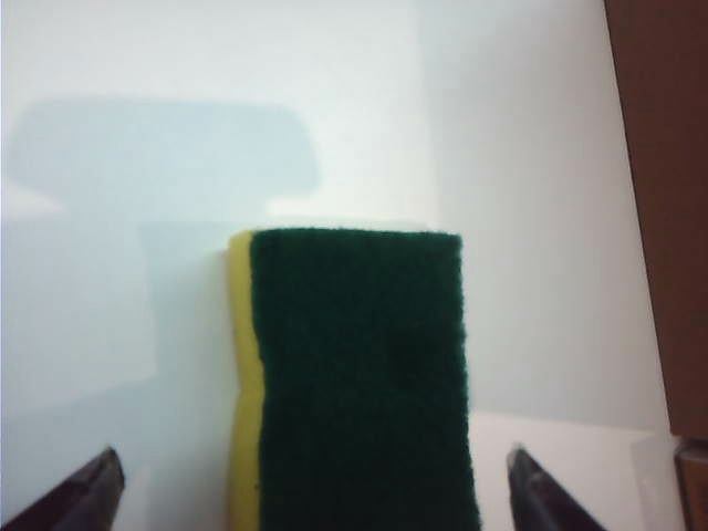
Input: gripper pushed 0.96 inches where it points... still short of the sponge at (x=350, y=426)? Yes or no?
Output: Yes
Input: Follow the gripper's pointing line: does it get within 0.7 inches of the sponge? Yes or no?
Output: No
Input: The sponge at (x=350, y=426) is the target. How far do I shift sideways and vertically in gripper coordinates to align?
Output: Right by 0.2 inches, down by 1.1 inches
